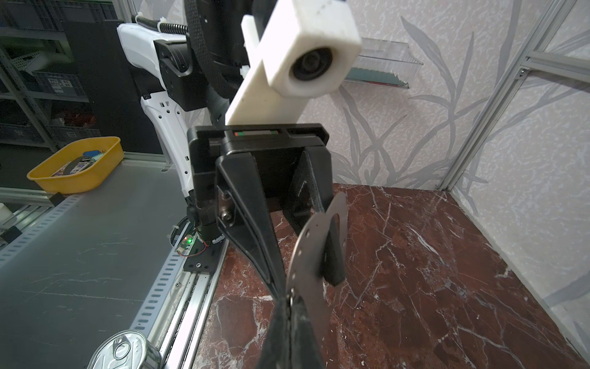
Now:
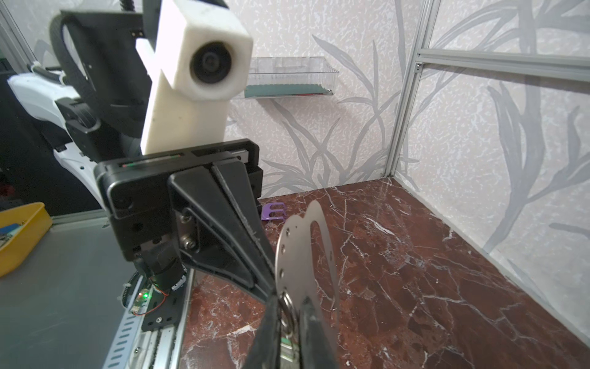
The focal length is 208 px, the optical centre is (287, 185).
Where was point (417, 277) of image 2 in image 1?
[455, 305]
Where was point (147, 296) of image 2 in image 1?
[191, 242]
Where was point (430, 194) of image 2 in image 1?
[491, 222]
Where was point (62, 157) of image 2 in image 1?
[147, 104]
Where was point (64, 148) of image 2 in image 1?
[150, 97]
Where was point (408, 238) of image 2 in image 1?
[454, 263]
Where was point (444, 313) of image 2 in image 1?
[479, 352]
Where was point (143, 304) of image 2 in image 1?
[186, 247]
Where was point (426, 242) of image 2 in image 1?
[475, 273]
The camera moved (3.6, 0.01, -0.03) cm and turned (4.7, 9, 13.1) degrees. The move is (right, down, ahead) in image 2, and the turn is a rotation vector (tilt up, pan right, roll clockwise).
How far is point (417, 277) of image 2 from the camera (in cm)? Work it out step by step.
Match in image 1: (455, 305)
Lens distortion: small, but non-square pixels can throw off triangulation
Estimated depth ≈ 47.8 cm
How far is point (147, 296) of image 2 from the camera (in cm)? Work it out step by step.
Match in image 1: (191, 242)
Lens distortion: small, but non-square pixels can throw off triangulation
Estimated depth ≈ 46.2 cm
